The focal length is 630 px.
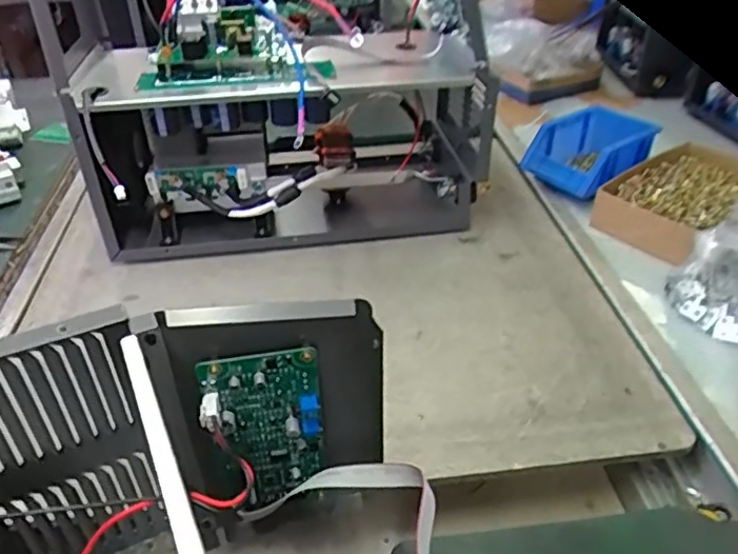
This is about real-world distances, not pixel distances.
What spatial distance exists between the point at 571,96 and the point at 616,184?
0.396m

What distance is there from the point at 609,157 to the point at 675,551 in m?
0.520

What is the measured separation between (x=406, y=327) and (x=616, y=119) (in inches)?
17.49

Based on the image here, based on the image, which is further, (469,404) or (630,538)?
(469,404)

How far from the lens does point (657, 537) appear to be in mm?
430

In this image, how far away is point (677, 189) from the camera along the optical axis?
0.787 m

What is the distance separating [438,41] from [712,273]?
1.251ft

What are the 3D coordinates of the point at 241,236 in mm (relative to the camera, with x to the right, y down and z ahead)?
(-150, -48, 739)

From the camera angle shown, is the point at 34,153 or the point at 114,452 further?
the point at 34,153

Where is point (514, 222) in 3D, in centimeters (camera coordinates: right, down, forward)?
(17.9, -6.7, 77.6)

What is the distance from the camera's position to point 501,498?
55.1 centimetres

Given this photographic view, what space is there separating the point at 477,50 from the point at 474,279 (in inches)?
9.67

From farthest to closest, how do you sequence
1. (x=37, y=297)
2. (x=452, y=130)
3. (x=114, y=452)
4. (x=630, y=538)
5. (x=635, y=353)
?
(x=452, y=130) > (x=37, y=297) > (x=635, y=353) > (x=630, y=538) > (x=114, y=452)

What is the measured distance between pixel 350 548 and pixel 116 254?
41.0 cm

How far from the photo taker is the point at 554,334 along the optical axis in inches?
24.44

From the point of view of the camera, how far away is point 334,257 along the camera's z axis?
0.735 m

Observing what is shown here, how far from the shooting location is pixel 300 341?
1.152ft

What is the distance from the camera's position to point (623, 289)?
67.4 centimetres

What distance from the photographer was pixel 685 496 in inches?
20.43

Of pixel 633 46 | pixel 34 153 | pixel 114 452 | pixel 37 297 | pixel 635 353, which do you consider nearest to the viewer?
pixel 114 452

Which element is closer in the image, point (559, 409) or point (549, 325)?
point (559, 409)

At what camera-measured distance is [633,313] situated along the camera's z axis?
643mm

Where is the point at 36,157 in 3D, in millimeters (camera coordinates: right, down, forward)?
(-520, -187, 982)
